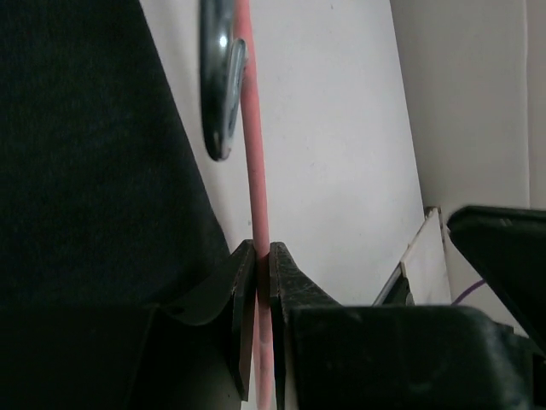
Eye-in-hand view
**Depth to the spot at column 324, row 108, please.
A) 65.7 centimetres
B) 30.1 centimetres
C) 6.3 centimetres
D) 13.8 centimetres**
B)

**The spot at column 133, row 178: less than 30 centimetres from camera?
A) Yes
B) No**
A)

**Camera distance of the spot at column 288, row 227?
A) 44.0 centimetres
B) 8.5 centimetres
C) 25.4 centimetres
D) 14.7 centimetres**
C)

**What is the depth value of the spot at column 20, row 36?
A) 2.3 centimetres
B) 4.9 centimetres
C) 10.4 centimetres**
C)

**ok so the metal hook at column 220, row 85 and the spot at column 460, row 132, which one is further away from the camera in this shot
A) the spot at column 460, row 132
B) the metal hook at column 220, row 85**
A)

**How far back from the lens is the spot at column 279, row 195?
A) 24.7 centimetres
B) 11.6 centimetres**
A)

